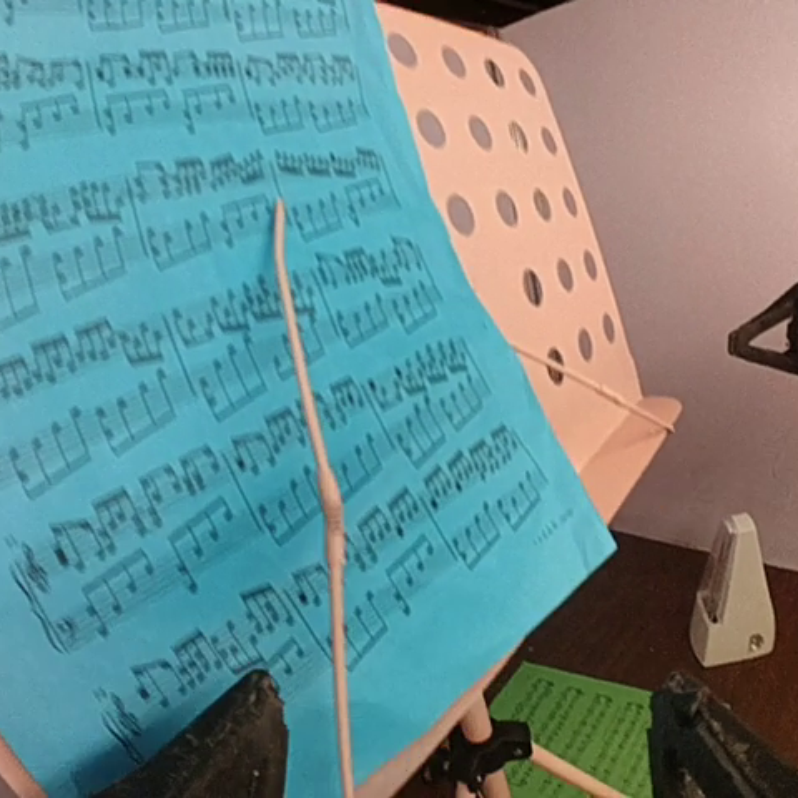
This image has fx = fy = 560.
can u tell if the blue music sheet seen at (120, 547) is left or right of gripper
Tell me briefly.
Left, judging by the image.

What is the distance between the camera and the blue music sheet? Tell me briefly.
Roughly 11.2 cm.

